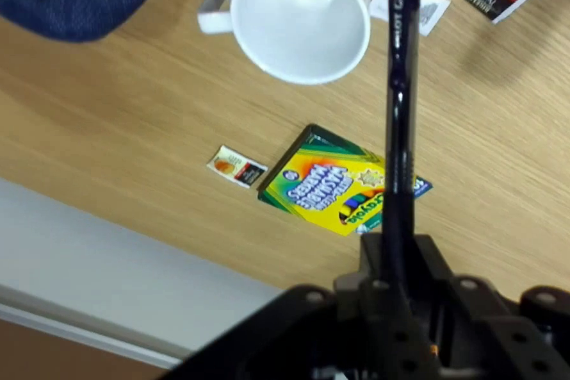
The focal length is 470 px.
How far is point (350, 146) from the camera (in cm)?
53.2
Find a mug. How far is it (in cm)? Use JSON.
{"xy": [298, 22], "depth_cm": 36.9}
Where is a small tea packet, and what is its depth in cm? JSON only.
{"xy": [242, 170], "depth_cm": 61.5}
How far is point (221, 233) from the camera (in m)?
0.775
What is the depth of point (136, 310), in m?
0.756
